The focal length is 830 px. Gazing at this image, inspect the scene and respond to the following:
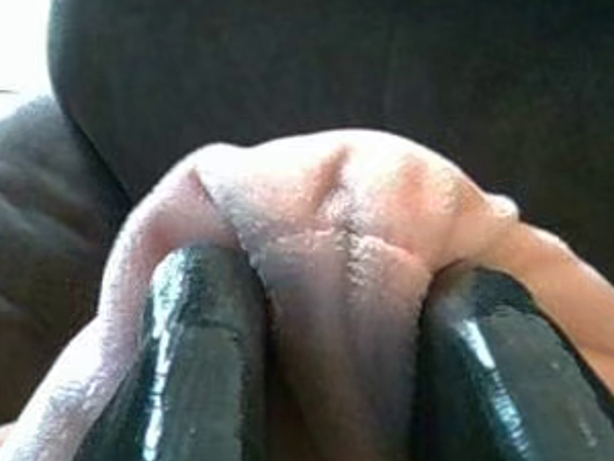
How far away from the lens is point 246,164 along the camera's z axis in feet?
0.325

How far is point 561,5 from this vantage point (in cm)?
39.8

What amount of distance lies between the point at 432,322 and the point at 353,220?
1.5 centimetres

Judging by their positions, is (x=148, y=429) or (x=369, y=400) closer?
(x=148, y=429)

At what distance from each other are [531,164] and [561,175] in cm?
1.5

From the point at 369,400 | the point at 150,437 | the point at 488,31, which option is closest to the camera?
the point at 150,437

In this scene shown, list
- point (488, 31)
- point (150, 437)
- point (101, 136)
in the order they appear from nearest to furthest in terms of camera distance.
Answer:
1. point (150, 437)
2. point (488, 31)
3. point (101, 136)

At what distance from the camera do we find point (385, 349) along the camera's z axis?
0.084 metres

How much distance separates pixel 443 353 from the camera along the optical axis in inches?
3.03

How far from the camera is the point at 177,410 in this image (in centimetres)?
6.2

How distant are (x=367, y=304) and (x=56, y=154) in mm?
502

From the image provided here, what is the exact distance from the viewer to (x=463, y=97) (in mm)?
417

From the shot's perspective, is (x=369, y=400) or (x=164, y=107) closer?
(x=369, y=400)

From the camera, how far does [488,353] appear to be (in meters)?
0.072

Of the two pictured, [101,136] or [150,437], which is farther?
[101,136]

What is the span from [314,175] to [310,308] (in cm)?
2.0

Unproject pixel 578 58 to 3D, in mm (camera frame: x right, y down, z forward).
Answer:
(124, -79, 397)

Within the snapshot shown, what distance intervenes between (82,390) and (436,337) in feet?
0.142

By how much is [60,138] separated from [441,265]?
510 mm

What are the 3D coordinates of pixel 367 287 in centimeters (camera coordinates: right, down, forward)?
(0.6, 0.6, 8.5)

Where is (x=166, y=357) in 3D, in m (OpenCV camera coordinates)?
(-0.012, 0.011, 0.068)

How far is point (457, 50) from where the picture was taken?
41.7cm

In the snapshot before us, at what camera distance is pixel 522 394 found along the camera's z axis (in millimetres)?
67
